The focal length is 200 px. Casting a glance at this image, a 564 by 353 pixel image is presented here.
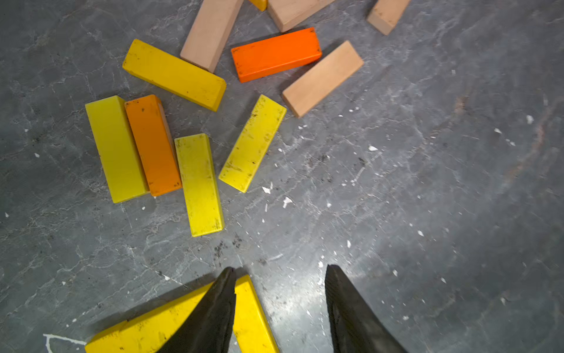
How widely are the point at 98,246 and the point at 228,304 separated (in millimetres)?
191

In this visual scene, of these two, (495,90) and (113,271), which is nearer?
(113,271)

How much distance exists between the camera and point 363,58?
0.220 meters

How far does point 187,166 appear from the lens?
18.8 centimetres

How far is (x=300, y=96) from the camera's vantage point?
198mm

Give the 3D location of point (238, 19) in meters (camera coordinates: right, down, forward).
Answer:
(-0.045, -0.147, 0.207)

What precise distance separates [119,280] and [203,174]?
127 millimetres

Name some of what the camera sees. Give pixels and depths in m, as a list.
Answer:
- loose blocks [198,183]: 0.188 m

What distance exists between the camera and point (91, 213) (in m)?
0.191

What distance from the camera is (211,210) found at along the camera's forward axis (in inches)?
7.41

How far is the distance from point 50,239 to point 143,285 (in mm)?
95

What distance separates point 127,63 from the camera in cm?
18.3

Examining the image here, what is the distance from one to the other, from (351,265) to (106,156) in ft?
0.854

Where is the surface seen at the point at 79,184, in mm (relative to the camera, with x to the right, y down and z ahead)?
(-196, 14, 191)

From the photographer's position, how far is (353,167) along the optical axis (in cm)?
21.6

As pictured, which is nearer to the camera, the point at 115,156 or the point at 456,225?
the point at 115,156

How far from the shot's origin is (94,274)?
0.189 metres
